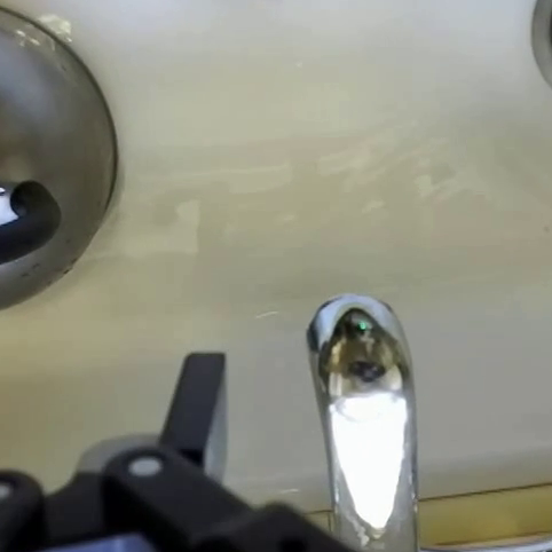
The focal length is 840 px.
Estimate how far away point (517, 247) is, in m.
0.618
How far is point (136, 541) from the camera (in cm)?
11.0
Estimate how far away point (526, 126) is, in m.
0.586
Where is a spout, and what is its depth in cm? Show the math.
Location: (357, 337)
Opposite edges: (325, 444), (414, 432)
Span in pixels = √((414 − 325)² + (444 − 432)²) = 90 px
Physical span ≈ 2.6 cm
Distance from the camera = focal length × physical span ÷ span in pixels = 840 × 2.6 ÷ 90 = 24.3 cm
